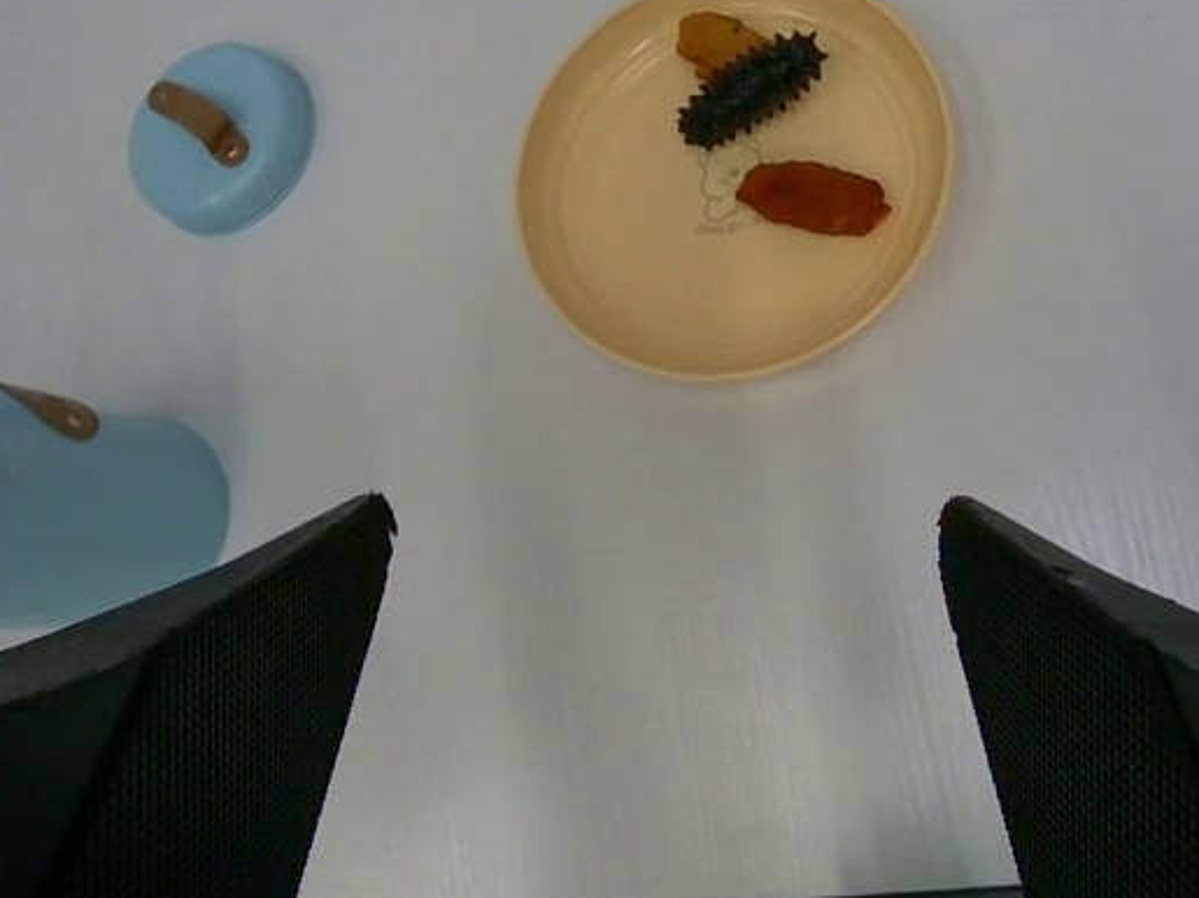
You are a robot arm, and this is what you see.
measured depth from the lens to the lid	48.0 cm.
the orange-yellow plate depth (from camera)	42.6 cm.
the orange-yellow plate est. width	20.2 cm.
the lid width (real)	10.8 cm.
